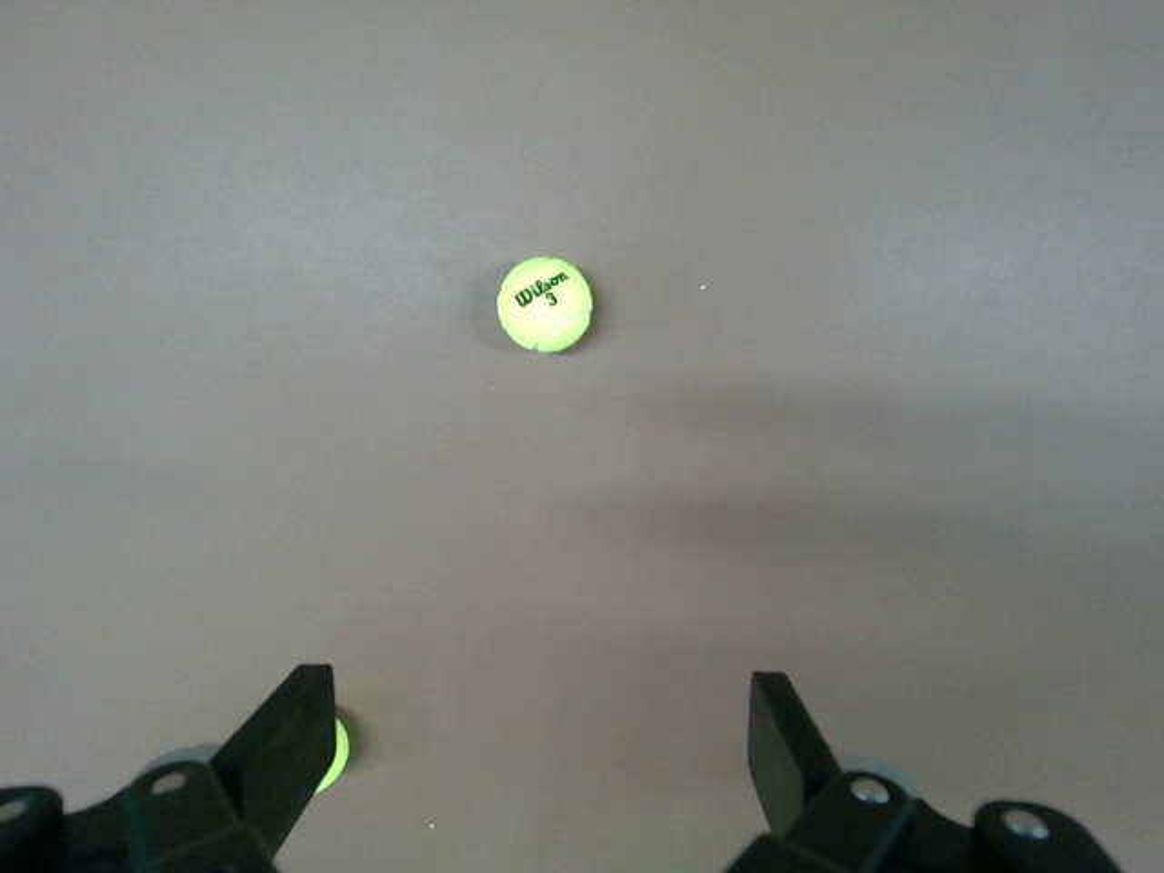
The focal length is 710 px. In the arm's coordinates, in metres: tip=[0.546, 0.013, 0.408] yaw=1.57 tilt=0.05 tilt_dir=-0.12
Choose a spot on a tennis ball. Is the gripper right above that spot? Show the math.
Tennis ball: pixel (542, 301)
Where the gripper would land: (578, 449)
Offset right in the picture: about -0.021 m
Offset up in the picture: about 0.115 m
Picture right, in the arm's axes = (cos(yaw), sin(yaw)) = (cos(1.57), sin(1.57)) = (0.001, 1.000)
Picture up, in the arm's axes = (-sin(yaw), cos(yaw)) = (-1.000, 0.001)
Move = offset right * picture right + offset up * picture up = -0.021 * (0.001, 1.000) + 0.115 * (-1.000, 0.001) = (-0.115, -0.021) m
Goal = tip + move = (0.546, 0.013) + (-0.115, -0.021) = (0.431, -0.008) m
Length of the move = sqrt((-0.115)^2 + (-0.021)^2) = 0.117 m
Lined up (within 0.02 m)? 0.117 >= 0.02, so no
